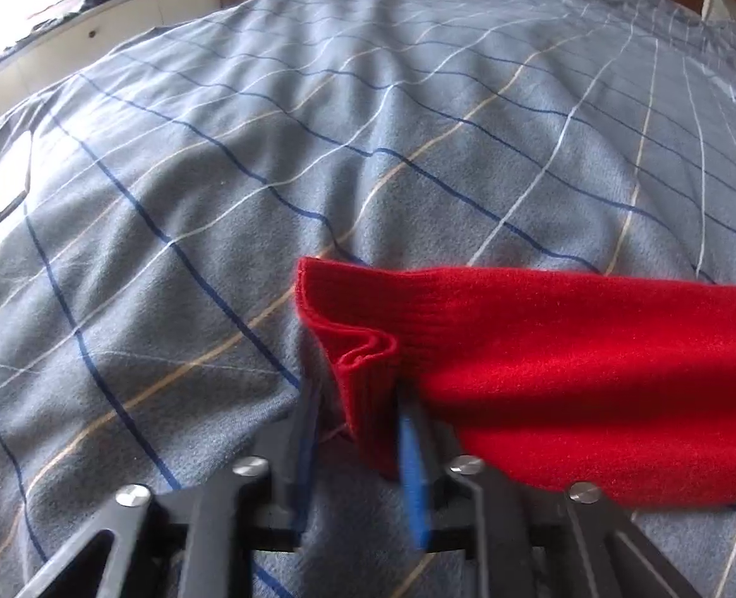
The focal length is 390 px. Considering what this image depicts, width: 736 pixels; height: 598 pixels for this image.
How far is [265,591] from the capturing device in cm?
7.0

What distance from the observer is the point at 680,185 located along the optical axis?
161 millimetres

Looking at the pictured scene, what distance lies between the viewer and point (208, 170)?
0.531 feet

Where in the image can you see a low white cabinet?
[11, 62]

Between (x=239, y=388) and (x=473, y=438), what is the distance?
0.067 meters

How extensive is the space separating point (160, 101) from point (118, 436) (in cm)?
22.9

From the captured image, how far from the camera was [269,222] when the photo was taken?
14.5 centimetres

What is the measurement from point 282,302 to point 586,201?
5.39 inches

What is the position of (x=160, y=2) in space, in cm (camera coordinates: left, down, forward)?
(76.3, -110.8, 98.3)

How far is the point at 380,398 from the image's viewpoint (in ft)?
0.320

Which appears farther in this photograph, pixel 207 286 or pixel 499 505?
pixel 207 286

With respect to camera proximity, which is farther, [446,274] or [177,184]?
[177,184]

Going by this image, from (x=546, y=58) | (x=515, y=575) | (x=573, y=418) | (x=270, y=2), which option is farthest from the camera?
(x=270, y=2)

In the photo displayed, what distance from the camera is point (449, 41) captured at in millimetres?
256

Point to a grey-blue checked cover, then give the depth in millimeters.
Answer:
[295, 125], 189 millimeters

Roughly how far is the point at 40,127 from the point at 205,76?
17.4 cm

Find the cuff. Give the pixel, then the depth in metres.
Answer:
(364, 353), 0.099 metres

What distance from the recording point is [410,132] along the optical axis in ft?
0.568

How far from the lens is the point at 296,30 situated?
0.956 feet

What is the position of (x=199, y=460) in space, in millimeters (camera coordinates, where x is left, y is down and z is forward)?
(44, 43, 90)
